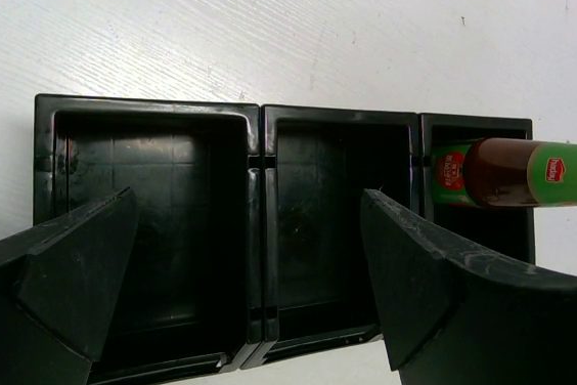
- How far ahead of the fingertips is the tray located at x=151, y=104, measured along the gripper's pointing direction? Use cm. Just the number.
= 7.2
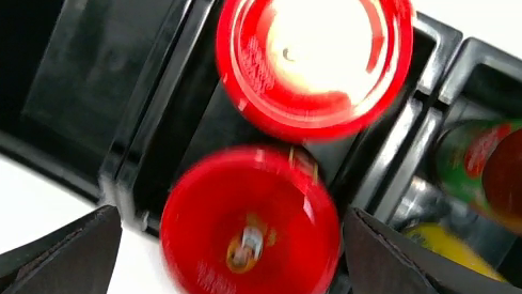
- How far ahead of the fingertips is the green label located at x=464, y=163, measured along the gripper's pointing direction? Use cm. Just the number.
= 5.3
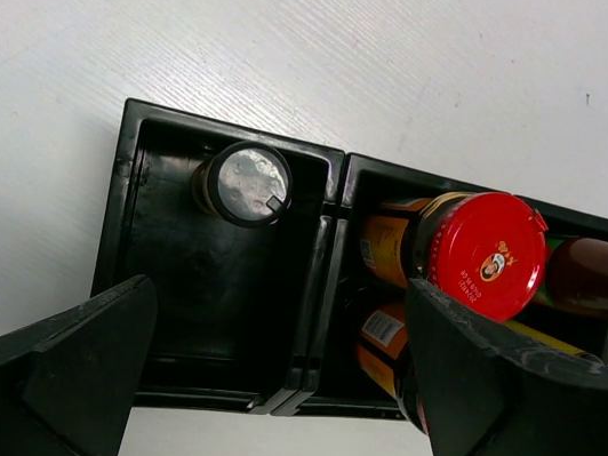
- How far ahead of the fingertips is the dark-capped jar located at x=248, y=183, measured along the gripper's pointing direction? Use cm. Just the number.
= 7.0
